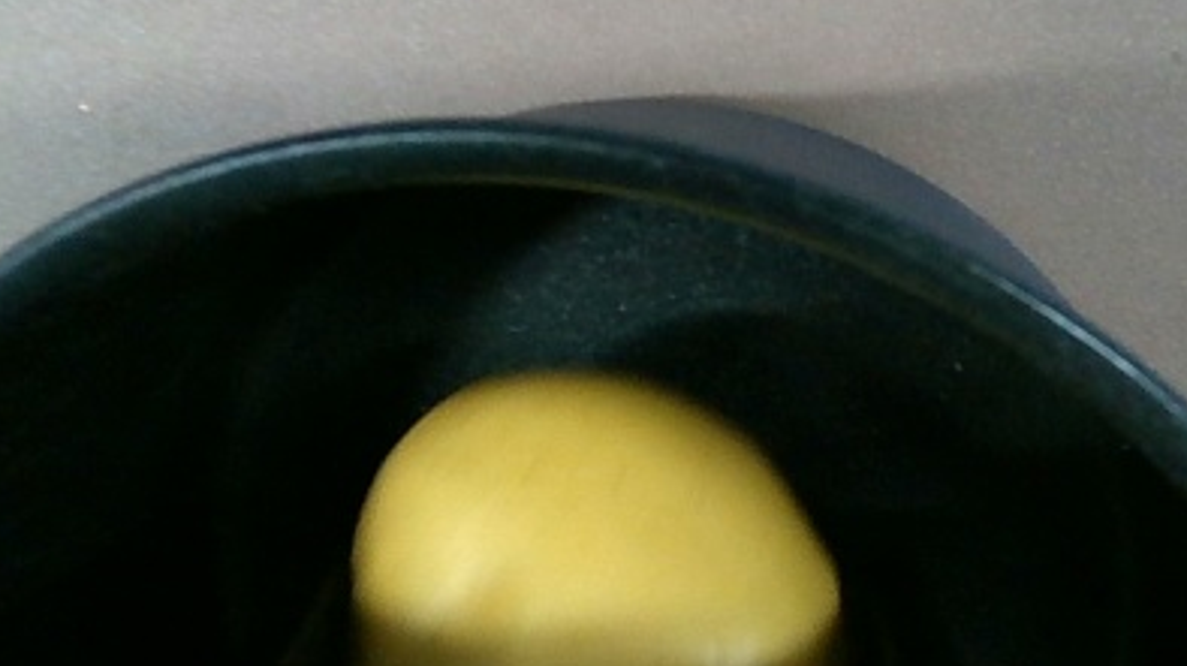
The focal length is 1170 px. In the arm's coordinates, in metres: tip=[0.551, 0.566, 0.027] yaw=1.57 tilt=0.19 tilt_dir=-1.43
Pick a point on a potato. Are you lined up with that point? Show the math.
Potato: pixel (595, 646)
Spot straight below the gripper: (605, 607)
Offset right in the picture ≈ 0.008 m
Offset up in the picture ≈ 0.016 m, after correcting for the viewing angle (in raw pixels, the point is below the landing spot)
Picture right, in the arm's axes = (cos(yaw), sin(yaw)) = (cos(1.57), sin(1.57)) = (0.001, 1.000)
Picture up, in the arm's axes = (-sin(yaw), cos(yaw)) = (-1.000, 0.001)
Move = offset right · picture right + offset up · picture up = 0.008 · (0.001, 1.000) + 0.016 · (-1.000, 0.001) = (-0.016, 0.008) m
Target = tip + move = (0.551, 0.566) + (-0.016, 0.008) = (0.535, 0.574) m
Distance to move = √((-0.016)² + 0.008²) = 0.018 m
Lined up (within 0.02 m)? 0.018 < 0.02, so yes
